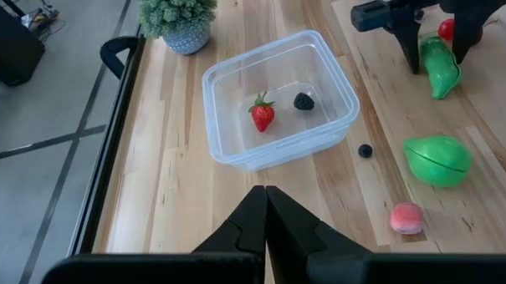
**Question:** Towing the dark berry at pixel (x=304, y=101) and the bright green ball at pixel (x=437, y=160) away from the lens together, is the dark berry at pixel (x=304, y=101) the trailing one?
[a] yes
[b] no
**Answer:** [b]

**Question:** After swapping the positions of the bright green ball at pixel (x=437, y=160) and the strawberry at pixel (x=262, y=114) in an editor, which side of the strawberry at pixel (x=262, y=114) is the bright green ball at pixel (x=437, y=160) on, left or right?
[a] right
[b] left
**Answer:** [b]

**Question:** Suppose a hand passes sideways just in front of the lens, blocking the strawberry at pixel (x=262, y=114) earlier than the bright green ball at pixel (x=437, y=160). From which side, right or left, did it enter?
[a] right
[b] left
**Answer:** [b]

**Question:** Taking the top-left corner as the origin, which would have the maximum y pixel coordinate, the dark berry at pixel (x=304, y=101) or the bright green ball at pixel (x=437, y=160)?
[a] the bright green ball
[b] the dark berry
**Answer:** [a]

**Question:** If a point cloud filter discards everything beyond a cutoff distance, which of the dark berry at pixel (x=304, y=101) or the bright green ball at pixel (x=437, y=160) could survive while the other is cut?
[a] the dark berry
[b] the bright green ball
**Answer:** [b]

